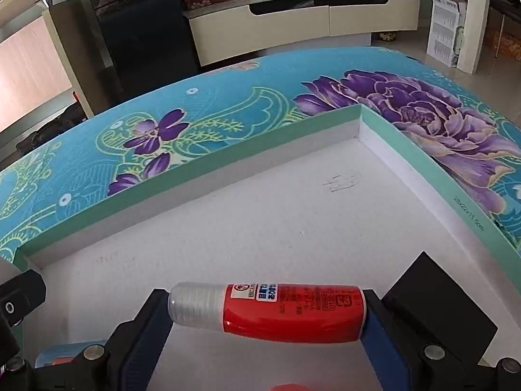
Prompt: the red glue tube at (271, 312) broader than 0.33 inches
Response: Yep

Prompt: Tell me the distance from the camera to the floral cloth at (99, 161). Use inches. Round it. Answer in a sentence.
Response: Measured from the camera, the floral cloth at (99, 161) is 10 inches away.

